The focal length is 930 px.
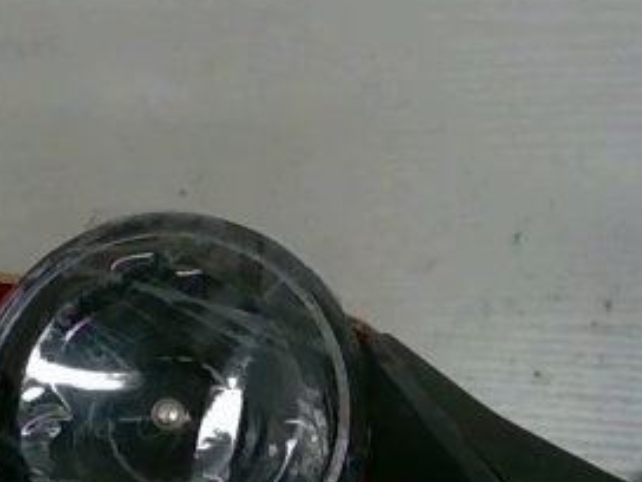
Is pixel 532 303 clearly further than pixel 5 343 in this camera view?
Yes

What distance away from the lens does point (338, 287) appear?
0.28 metres

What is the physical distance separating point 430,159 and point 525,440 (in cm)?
19.8

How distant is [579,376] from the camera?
0.888ft

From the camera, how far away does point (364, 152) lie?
0.30 metres

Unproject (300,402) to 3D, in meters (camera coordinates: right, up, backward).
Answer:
(-0.003, -0.024, -0.141)

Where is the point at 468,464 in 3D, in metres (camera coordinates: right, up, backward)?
(0.014, -0.022, -0.095)

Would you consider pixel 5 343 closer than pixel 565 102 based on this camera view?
Yes

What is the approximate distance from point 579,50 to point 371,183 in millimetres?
78

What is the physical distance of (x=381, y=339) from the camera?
14.3 cm

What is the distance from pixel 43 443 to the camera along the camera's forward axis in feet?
0.46

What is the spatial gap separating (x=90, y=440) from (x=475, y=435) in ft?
0.21

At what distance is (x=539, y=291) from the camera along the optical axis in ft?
0.92

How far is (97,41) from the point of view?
1.035 ft

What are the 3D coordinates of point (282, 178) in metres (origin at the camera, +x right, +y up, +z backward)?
(-0.013, 0.020, -0.295)

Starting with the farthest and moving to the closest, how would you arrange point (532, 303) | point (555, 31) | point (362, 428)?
point (555, 31), point (532, 303), point (362, 428)

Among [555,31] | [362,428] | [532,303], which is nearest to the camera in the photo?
[362,428]

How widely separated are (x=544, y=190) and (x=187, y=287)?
16.9cm

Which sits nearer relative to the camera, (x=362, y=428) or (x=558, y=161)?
(x=362, y=428)

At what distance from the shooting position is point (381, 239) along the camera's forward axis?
0.29 meters

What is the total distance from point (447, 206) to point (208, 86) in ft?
0.29

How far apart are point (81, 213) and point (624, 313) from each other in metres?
0.17

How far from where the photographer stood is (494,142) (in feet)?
0.97
